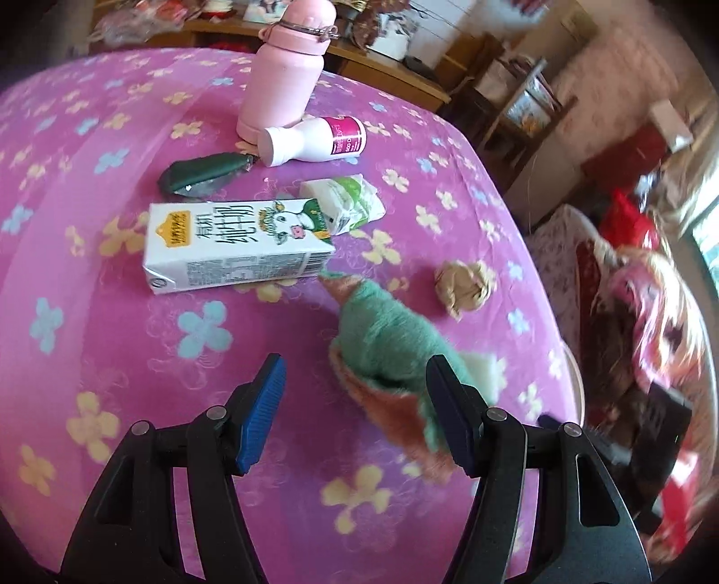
**Question:** Q: distance between the surface at (552, 132) and the green cloth at (391, 342)? Use cm. Number only.
**Answer:** 173.6

**Question:** Q: distance between the pink flask at (286, 68) and the green tissue pack at (348, 202)? Use cm. Number only.
**Answer:** 14.1

**Question:** Q: distance between the milk carton at (234, 245) and the crumpled brown paper ball at (465, 288)? Use cm. Number only.
**Answer:** 17.5

**Question:** Q: distance between the pink label at (346, 136) and the dark green pouch at (202, 178)? Use cm. Number only.
**Answer:** 14.8

**Question:** Q: distance between the surface at (505, 318) and the surface at (178, 271)? Use cm. Number only.
**Answer:** 31.5

**Question:** Q: distance between the surface at (188, 286) and the surface at (499, 84)? Use cm. Number only.
**Answer:** 158.3

**Question:** Farther one, the pink label at (346, 136) or the dark green pouch at (202, 178)?
**Answer:** pink label

